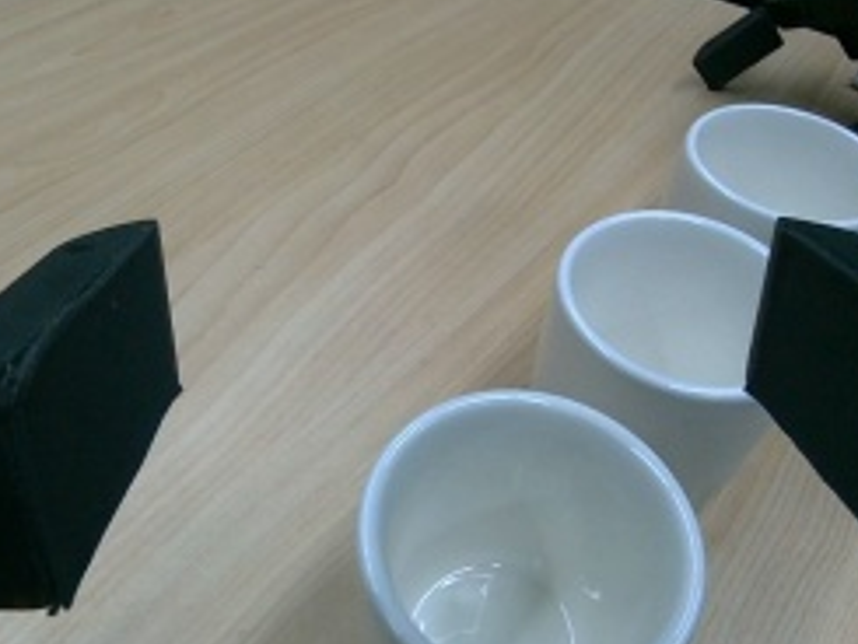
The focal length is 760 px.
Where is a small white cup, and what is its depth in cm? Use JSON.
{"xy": [530, 547], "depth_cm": 18.8}
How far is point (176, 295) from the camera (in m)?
0.270
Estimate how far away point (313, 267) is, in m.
0.283
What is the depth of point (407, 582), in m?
0.192
